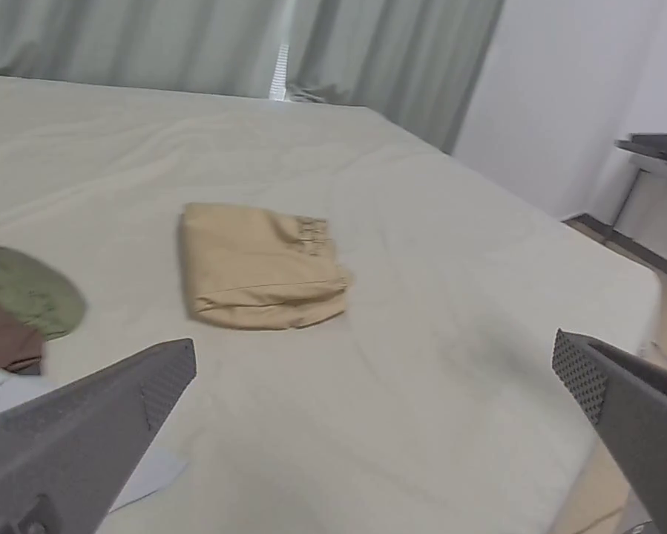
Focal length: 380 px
Say the depth of pixel (643, 394). (in centimetres) Write numbers in words. Six centimetres.
is the camera less than 30 centimetres away from pixel (484, 332)
Answer yes or no. No.
Tell me the distance from the viewpoint to pixel (226, 353). (in centimetres) Write numbers in words. Forty-eight centimetres.
Give me the depth of pixel (291, 98). (in centimetres) Write numbers in words. One hundred fifty-three centimetres.
